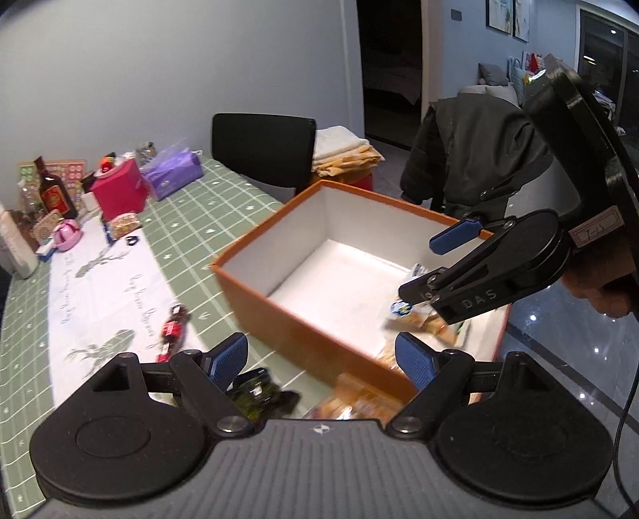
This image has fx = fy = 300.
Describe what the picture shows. A black robotic gripper reaches into an open white box with orange-brown sides on a green checked table, with snack packets, a bottle and other small items around it and a chair and a dark jacket behind.
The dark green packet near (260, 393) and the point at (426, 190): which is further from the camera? The point at (426, 190).
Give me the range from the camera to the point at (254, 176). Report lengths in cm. 83.4 cm.
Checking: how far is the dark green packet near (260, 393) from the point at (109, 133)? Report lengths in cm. 93.9 cm.
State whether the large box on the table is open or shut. Open
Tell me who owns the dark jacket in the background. The photo can't show who owns the jacket.
